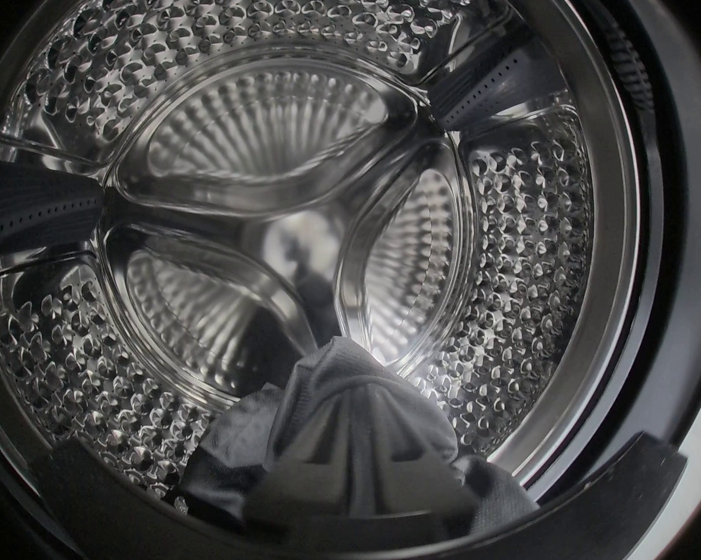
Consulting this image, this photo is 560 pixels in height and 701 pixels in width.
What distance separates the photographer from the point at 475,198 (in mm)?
251

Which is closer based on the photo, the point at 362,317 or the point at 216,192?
the point at 216,192

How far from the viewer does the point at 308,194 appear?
18.8cm

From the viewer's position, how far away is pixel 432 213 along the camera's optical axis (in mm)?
285

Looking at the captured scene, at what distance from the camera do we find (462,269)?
0.29 m

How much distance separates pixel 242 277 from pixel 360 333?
0.474ft

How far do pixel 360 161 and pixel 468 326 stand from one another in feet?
0.85

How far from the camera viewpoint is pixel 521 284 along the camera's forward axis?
20.4 cm

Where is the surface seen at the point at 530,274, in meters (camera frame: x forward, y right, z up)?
(0.191, 0.210, 0.006)

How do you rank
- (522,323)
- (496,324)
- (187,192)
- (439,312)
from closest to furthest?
(187,192) < (522,323) < (496,324) < (439,312)

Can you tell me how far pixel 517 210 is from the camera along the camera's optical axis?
19.5 cm

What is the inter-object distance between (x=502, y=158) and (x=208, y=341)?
406 millimetres

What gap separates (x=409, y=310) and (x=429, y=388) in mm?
119

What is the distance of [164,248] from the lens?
0.18 m

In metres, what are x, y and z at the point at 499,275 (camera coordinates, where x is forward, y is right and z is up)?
(0.236, 0.197, 0.005)

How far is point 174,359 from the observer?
0.18m

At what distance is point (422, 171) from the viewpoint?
0.779ft

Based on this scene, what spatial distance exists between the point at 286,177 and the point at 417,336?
0.931 feet

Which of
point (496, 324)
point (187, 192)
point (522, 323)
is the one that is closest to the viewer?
point (187, 192)

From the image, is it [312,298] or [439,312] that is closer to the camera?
[312,298]

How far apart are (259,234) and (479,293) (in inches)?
11.44

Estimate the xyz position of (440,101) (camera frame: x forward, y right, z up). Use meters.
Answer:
(0.176, 0.102, 0.204)
